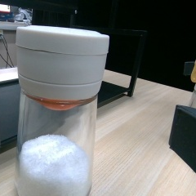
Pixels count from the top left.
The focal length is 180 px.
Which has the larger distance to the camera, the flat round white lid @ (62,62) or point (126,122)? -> point (126,122)
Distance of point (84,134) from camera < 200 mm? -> Yes.
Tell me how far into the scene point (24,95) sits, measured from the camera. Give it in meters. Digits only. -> 0.104
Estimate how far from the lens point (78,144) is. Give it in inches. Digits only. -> 4.4
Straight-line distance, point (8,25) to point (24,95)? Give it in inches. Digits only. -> 68.5
